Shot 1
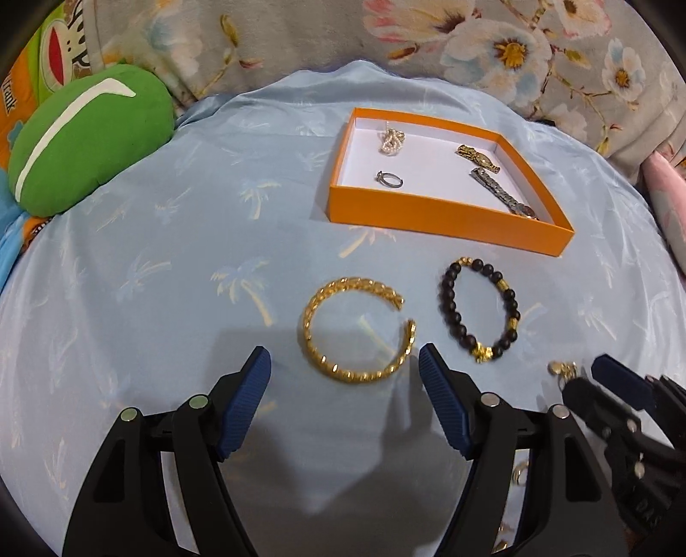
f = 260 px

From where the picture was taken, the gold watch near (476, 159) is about 263 millimetres away.
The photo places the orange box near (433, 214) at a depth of 169 millimetres.
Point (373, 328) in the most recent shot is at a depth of 136 millimetres.
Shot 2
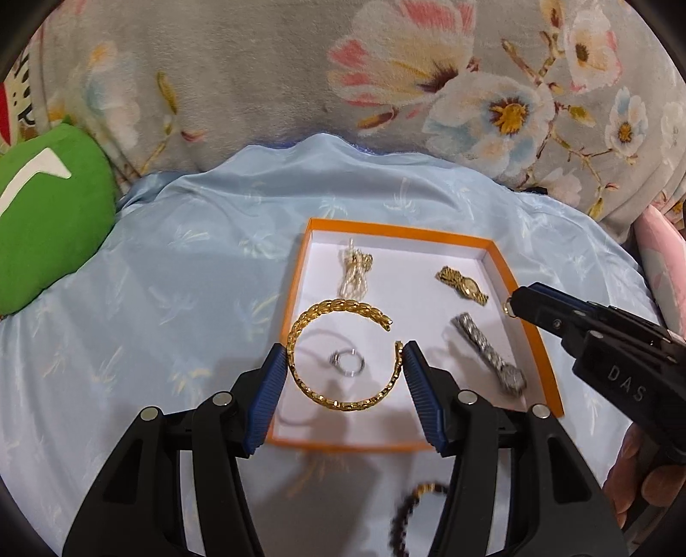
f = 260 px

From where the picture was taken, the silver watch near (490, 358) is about 187 millimetres away.
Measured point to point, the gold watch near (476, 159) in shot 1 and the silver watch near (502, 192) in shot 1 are 70 millimetres apart.
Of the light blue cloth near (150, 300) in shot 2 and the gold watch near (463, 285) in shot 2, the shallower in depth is the light blue cloth.
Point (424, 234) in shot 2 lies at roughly 264 millimetres from the camera.
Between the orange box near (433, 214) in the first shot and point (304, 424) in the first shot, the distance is 150 millimetres.
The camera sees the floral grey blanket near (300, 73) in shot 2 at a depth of 246 millimetres.
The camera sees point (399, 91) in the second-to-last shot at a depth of 305 millimetres.
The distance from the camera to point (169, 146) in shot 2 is 294 millimetres.
